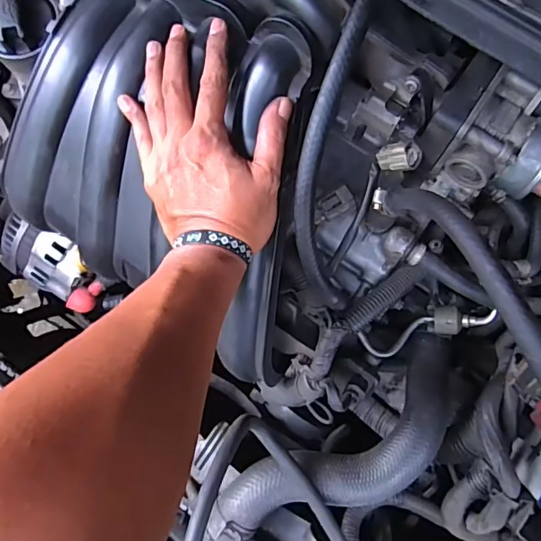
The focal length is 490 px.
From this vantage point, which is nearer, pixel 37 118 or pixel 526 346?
pixel 526 346

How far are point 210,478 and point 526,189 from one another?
12.00 inches

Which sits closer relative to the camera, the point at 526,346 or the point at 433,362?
the point at 526,346

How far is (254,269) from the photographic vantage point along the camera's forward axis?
0.399 meters

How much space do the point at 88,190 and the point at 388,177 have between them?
0.256 m

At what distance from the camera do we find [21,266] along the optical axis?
0.629 m

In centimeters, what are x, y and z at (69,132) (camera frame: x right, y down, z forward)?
(-16.8, -11.6, 42.0)

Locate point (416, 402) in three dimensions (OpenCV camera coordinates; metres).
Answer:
(0.138, 0.124, 0.467)

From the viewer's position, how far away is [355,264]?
442 millimetres

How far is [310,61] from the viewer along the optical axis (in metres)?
0.347

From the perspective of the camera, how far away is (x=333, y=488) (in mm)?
449

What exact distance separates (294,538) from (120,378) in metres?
0.382

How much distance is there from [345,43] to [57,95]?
0.248 metres

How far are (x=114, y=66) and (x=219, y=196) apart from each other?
0.497 feet

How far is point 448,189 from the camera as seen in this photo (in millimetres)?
389

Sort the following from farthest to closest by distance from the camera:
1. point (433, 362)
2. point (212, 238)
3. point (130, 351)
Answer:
1. point (433, 362)
2. point (212, 238)
3. point (130, 351)

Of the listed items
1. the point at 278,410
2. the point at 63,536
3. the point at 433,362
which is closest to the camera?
the point at 63,536

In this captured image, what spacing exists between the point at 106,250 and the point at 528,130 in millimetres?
358

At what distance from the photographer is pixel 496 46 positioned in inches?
9.03

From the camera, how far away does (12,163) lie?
450 millimetres

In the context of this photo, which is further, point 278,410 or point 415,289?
point 278,410

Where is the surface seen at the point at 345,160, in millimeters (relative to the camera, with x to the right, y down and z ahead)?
(69, -100, 439)

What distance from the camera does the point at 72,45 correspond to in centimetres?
40.0
